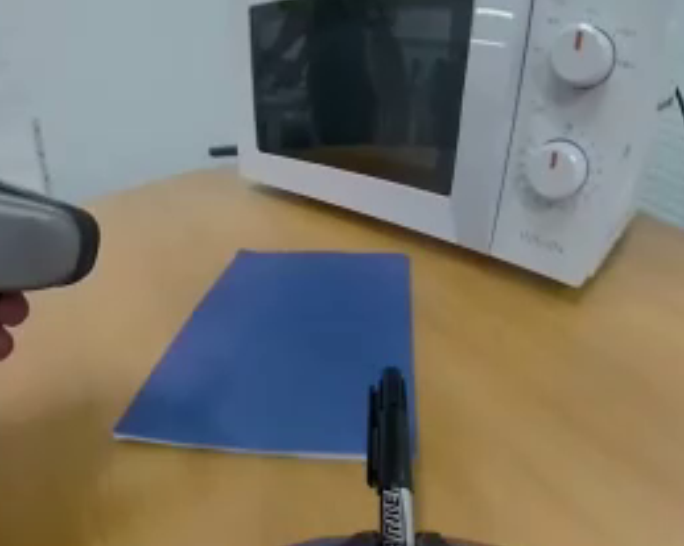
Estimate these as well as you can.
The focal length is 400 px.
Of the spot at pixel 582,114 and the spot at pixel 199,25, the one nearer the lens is the spot at pixel 582,114.
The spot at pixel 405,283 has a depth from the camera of 0.300 meters.
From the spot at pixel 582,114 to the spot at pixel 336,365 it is 0.220 meters.
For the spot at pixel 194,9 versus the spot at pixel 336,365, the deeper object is the spot at pixel 194,9.
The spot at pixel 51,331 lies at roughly 0.264 meters from the camera.
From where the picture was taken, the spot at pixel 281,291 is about 0.295 meters away.
